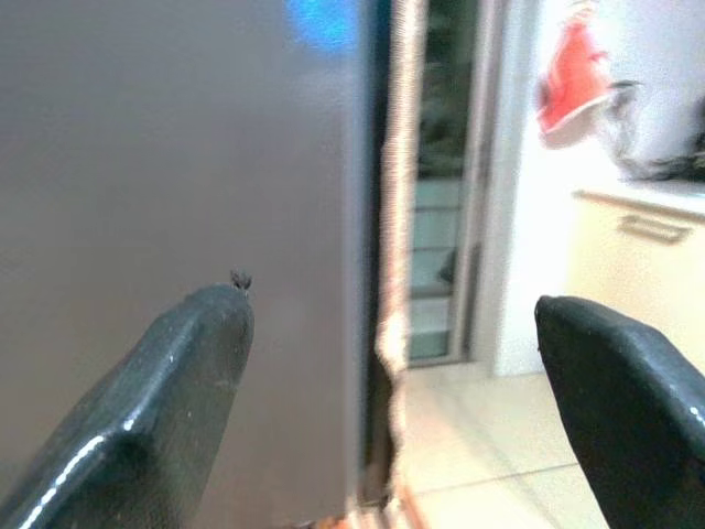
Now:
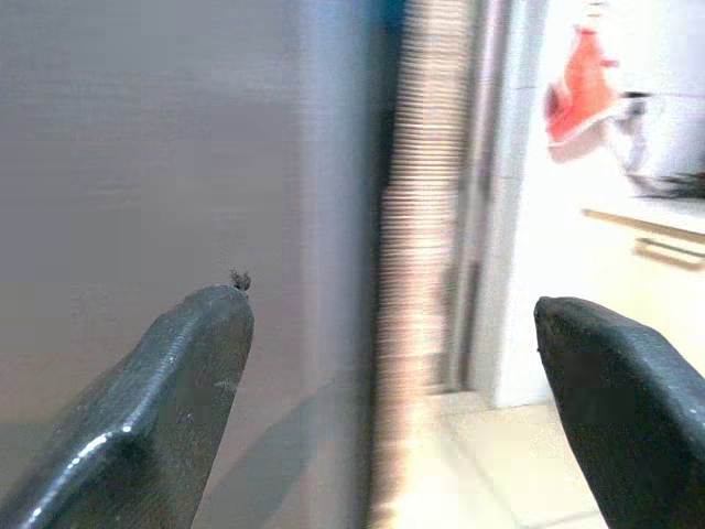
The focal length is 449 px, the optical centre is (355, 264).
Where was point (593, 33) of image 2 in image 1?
[582, 28]
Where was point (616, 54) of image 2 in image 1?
[604, 47]
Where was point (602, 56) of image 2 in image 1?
[591, 49]
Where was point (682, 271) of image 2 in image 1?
[664, 245]
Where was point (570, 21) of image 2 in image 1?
[559, 17]
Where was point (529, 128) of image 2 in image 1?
[524, 117]
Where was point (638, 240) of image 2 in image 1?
[625, 219]
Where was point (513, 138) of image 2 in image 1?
[510, 127]
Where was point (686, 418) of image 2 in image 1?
on the gripper
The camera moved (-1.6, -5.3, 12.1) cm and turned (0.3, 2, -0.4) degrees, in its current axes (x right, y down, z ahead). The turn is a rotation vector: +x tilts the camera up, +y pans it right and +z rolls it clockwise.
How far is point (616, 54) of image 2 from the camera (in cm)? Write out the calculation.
In image 1: (604, 47)
Lens distortion: small
Without the rotation = (604, 47) rotated by (-0.3, -2, 0.4) degrees = (585, 56)
Shift in x = 585 − 616 = -31 px
Pixels from centre = 585 − 355 = 230 px
Depth = (focal length × move right − pixels from centre × move ahead) / shift = (449 × (-1.6) − 230 × 12.1) / (-31) = (-718.4 − 2783) / (-31) = -3501.4 / (-31) = 112.9 cm
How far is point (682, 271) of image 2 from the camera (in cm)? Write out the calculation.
In image 1: (664, 245)
Lens distortion: small
Without the rotation = (664, 245) rotated by (-0.3, -2, 0.4) degrees = (641, 250)
Shift in x = 641 − 682 = -41 px
Pixels from centre = 641 − 355 = 286 px
Depth = (focal length × move right − pixels from centre × move ahead) / shift = (449 × (-1.6) − 286 × 12.1) / (-41) = (-718.4 − 3460.6) / (-41) = -4179 / (-41) = 101.9 cm
